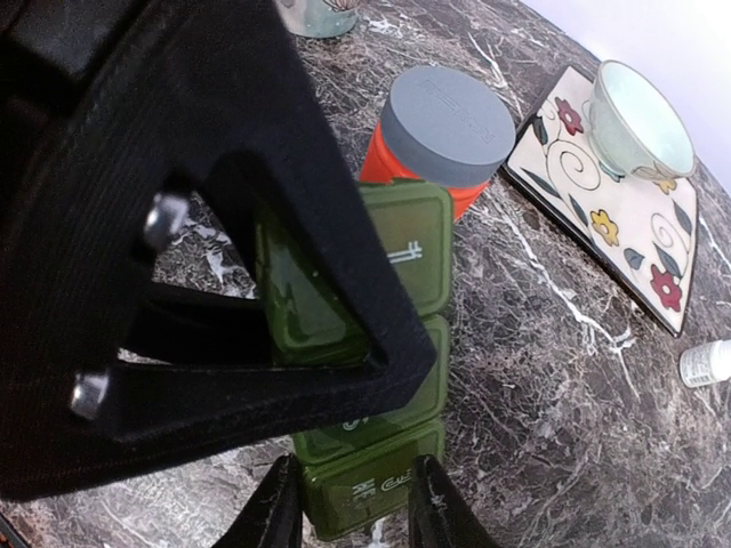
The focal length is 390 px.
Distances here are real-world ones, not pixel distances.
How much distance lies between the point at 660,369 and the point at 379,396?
0.301 metres

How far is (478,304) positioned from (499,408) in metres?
0.064

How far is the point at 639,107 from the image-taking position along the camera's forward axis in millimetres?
273

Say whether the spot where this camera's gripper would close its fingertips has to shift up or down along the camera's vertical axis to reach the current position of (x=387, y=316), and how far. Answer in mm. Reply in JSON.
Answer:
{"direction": "up", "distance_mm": 45}

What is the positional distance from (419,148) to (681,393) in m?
0.312

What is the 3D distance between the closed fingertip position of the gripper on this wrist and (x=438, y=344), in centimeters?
4.1

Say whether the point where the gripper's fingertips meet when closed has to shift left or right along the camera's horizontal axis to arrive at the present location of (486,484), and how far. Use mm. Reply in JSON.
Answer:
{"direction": "right", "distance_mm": 74}

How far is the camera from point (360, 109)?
26.3cm

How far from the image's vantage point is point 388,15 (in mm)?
317

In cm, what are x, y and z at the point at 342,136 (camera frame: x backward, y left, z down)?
(-25.2, 0.9, -9.3)

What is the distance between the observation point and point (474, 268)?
23.6 centimetres

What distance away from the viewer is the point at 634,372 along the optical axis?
0.236 m

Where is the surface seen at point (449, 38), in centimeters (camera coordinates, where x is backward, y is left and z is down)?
(-32.1, -9.1, -22.7)

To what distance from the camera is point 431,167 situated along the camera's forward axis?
13.1cm

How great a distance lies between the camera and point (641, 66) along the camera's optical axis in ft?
1.238

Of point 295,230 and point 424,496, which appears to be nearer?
point 295,230

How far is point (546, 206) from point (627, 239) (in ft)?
0.316

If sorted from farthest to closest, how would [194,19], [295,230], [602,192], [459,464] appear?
[602,192] > [459,464] > [295,230] > [194,19]

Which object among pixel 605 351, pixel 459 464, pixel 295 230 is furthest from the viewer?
pixel 605 351

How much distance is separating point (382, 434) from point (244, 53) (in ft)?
0.270

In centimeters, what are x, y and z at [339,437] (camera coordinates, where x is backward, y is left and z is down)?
(-8.1, 0.3, 3.6)

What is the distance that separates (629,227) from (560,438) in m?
0.187

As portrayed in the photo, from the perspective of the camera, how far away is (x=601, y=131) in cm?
26.0

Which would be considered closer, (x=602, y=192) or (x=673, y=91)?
(x=602, y=192)

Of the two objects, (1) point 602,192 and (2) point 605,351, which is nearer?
(2) point 605,351

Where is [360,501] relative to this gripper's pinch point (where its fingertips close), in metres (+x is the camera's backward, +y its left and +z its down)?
(0.007, -0.001, 0.005)

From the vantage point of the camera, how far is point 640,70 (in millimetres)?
381
